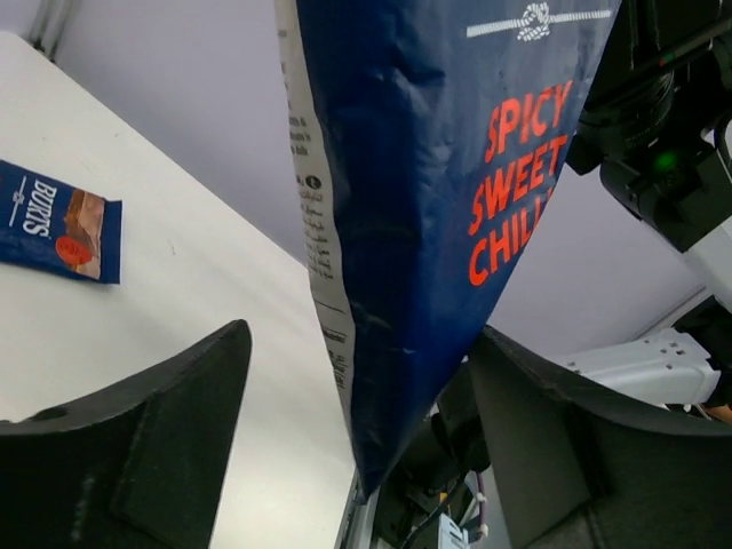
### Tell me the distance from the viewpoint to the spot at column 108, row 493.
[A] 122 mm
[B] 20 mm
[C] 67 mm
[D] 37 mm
C

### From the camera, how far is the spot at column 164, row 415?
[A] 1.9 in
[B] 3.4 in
B

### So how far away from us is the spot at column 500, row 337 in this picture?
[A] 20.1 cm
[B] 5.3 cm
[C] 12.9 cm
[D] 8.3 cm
C

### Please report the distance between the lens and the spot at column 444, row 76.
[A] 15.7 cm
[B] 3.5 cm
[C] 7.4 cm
C

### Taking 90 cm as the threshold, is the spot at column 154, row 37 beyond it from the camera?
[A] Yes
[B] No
B

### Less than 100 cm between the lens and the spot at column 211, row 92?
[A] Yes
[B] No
A

